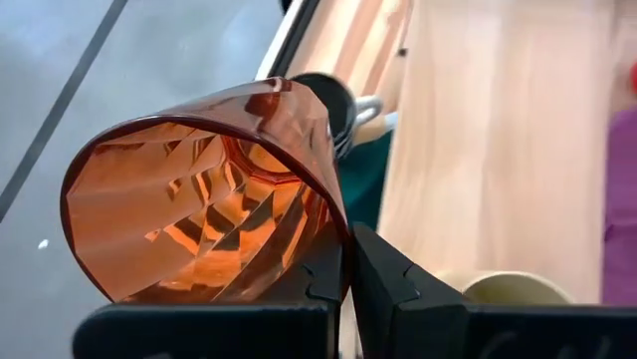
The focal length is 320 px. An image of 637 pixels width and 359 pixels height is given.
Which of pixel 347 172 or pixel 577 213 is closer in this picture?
pixel 577 213

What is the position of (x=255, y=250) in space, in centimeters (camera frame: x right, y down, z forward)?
(-2.7, 2.9, 13.5)

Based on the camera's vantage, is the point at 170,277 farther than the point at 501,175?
No

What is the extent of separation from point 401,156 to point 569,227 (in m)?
0.162

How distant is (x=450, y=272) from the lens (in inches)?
11.19

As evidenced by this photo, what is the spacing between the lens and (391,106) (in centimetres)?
47.8

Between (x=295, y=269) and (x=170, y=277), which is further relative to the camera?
(x=170, y=277)

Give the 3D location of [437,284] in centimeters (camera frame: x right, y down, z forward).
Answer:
(2.4, 2.1, 6.5)

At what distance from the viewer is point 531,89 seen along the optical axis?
1.041ft

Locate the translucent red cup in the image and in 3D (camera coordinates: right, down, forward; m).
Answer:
[199, 199], at (-0.052, 0.008, 0.140)

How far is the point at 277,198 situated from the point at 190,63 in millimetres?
1597

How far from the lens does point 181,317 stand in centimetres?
3.5

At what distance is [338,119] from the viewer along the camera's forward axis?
38.0 cm

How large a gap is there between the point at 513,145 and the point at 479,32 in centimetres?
12.6

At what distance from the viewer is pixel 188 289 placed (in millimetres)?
119

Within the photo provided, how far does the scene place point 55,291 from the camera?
136.0cm

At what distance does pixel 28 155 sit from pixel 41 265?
0.536m

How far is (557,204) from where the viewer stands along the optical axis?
292 millimetres
